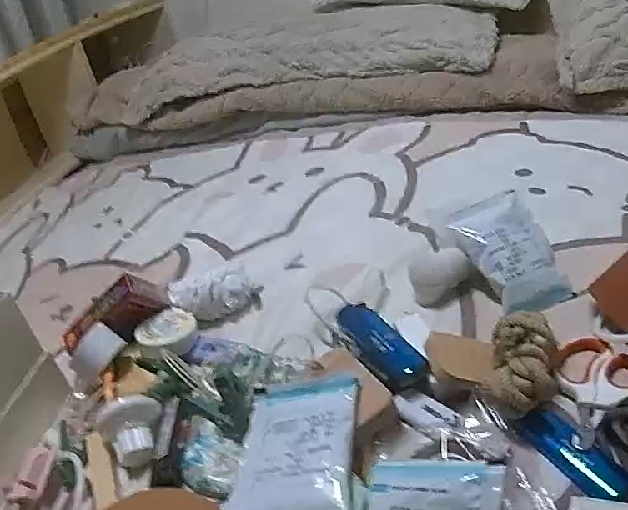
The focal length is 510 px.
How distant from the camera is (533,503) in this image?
0.711 ft

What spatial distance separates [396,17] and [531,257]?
2.054ft

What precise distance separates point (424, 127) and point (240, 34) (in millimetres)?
435

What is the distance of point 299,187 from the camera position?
2.051 feet

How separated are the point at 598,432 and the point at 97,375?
35.1 cm

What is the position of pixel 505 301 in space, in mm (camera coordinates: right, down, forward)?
(134, 30, 346)

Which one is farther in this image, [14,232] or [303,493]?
[14,232]

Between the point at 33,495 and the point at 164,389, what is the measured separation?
12.9 centimetres

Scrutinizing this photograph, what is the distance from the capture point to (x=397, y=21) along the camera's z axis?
81.6cm

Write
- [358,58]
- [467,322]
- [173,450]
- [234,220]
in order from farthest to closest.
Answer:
1. [358,58]
2. [234,220]
3. [467,322]
4. [173,450]

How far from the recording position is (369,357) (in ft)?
1.032

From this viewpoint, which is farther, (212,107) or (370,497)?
(212,107)

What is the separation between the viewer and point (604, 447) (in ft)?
0.743

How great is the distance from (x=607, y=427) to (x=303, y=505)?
16.6 centimetres

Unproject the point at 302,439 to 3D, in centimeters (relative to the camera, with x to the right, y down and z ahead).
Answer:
(-0.8, 9.8, 26.4)

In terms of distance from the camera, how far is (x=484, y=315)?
35.5 centimetres

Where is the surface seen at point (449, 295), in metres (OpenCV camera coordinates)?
(0.103, 0.030, 0.383)

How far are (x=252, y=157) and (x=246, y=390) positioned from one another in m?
0.514

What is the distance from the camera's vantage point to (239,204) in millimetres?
640

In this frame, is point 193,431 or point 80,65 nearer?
point 193,431

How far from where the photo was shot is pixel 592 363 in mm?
282

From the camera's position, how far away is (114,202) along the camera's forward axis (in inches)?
31.54

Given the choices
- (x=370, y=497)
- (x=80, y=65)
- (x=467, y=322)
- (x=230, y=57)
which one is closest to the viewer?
(x=370, y=497)
